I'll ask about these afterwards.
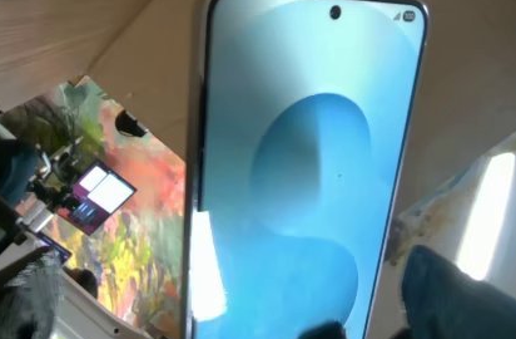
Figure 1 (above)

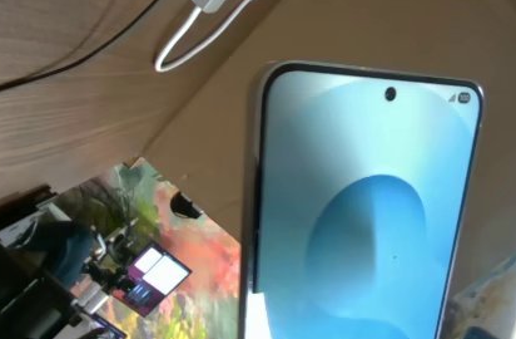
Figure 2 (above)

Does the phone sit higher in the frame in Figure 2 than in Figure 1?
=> No.
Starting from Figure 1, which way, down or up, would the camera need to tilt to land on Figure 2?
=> Up.
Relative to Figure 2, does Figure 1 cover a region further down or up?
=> Down.
